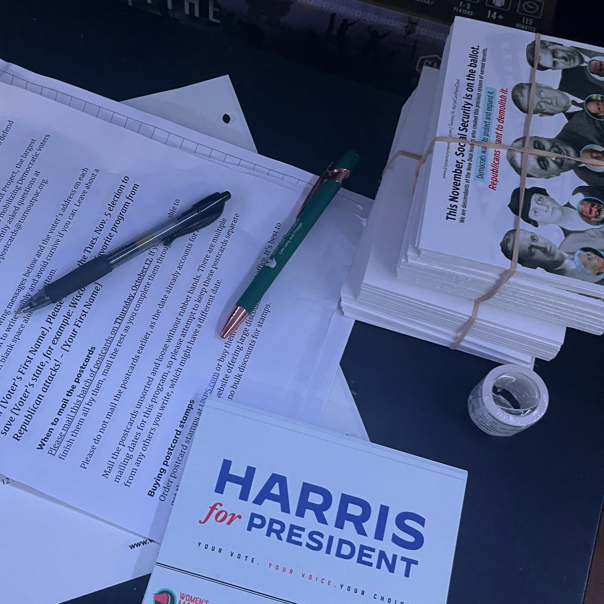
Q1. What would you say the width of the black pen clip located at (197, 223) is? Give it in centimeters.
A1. 0.5

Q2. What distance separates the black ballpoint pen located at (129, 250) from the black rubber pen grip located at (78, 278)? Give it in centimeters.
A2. 3.3

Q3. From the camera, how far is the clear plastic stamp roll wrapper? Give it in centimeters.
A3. 46.1

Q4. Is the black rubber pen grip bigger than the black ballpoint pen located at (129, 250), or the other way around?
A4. black ballpoint pen

